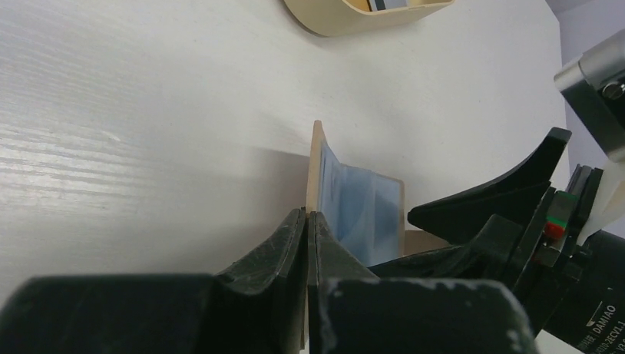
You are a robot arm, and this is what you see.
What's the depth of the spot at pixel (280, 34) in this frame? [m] That's 0.218 metres.
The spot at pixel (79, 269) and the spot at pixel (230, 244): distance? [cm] About 6.7 centimetres.
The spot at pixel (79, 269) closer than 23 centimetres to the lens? yes
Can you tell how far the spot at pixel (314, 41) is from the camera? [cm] Roughly 23.7 centimetres from the viewpoint.
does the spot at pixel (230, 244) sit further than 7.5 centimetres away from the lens yes
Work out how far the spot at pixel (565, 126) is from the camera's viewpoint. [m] The depth is 0.658 metres.
